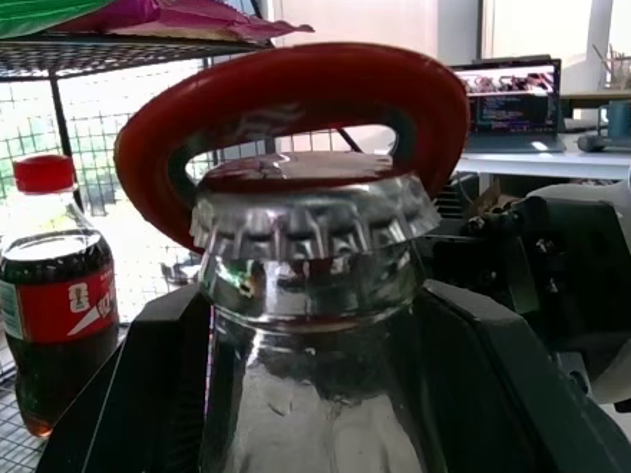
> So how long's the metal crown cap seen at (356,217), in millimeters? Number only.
36
